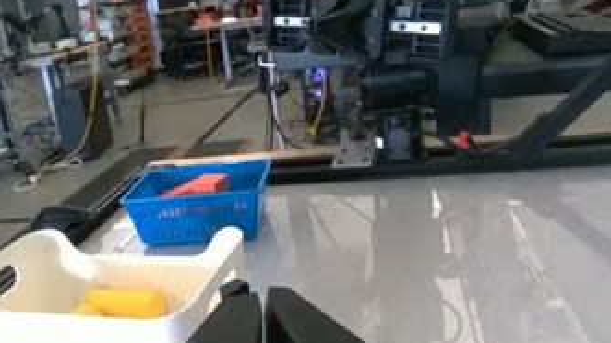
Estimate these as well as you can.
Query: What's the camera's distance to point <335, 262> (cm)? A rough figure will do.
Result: I'd estimate 52 cm.
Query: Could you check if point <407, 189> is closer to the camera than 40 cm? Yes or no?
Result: no
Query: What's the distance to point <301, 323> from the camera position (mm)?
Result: Approximately 87 mm.
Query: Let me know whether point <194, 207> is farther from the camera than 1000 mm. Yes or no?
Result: no
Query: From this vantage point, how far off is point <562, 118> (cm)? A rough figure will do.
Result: About 70 cm.
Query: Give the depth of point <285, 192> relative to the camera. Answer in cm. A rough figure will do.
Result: Maybe 70 cm.
